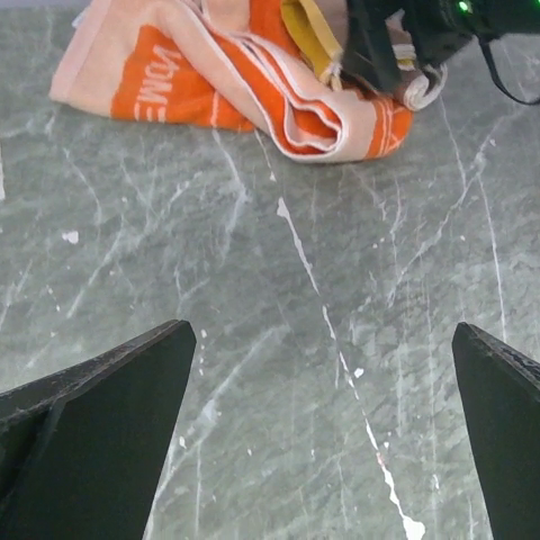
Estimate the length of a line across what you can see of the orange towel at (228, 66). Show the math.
Physical span ~ 32.4 cm
Endpoints: (76, 31), (404, 107)
Span in pixels = sqrt((404 - 76)**2 + (107 - 31)**2) = 337 px
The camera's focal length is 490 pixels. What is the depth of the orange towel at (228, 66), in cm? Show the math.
Distance = focal length * physical span / span in pixels = 490 * 32.4 / 337 = 47.1 cm
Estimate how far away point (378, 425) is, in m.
0.385
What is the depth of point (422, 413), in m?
0.397
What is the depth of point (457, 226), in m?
0.486
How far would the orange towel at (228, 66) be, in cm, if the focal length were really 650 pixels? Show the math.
Distance = focal length * physical span / span in pixels = 650 * 32.4 / 337 = 62.5 cm
